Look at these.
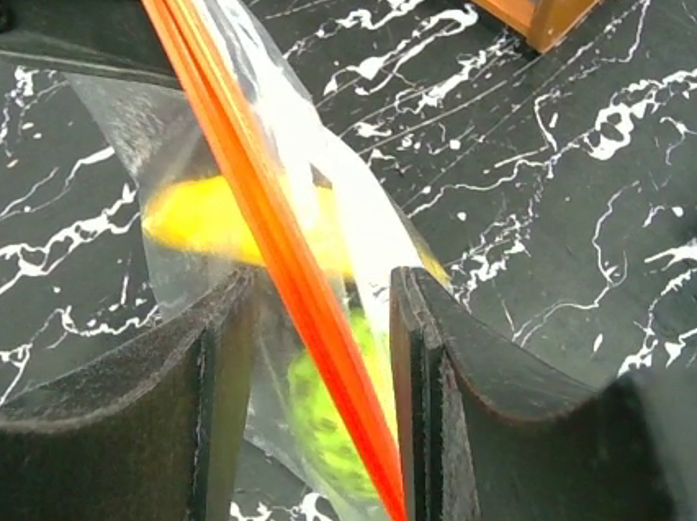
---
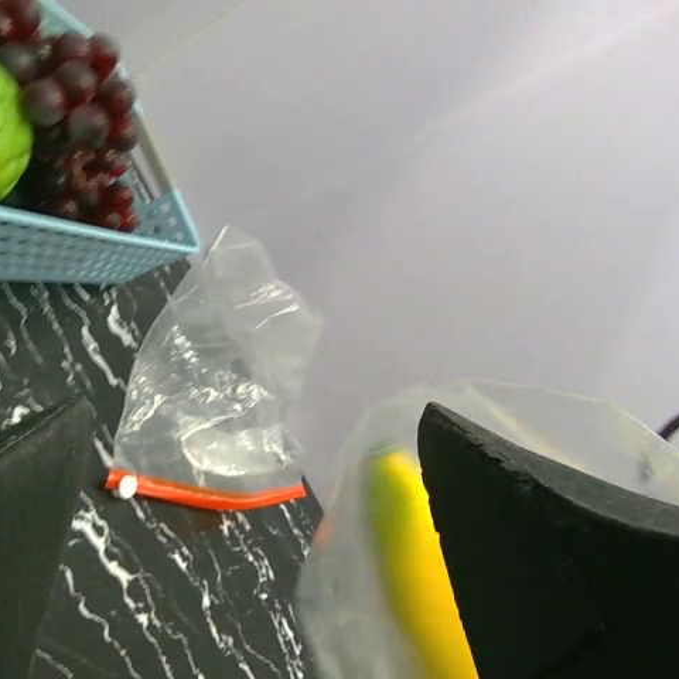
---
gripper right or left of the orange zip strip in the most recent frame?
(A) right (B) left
A
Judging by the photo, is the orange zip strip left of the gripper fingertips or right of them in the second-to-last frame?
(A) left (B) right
A
